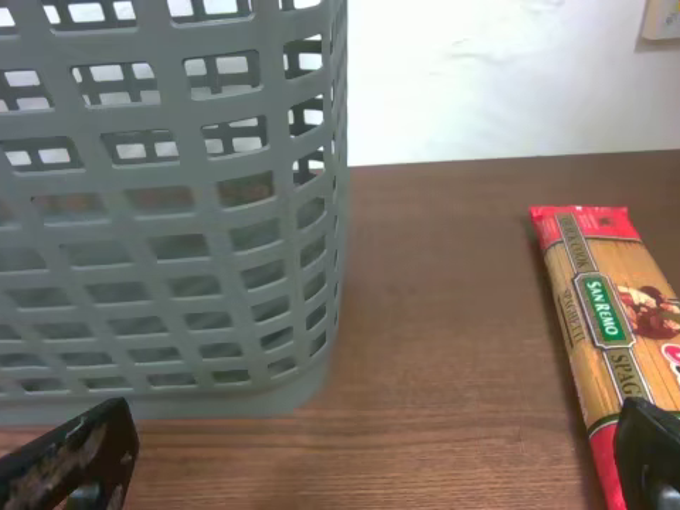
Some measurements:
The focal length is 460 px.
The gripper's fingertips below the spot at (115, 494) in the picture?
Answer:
no
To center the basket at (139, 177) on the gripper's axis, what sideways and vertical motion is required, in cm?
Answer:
9.1 to the left / 2.5 up
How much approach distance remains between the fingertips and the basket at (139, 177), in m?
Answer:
0.097
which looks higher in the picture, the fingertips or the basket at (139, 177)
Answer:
the basket at (139, 177)
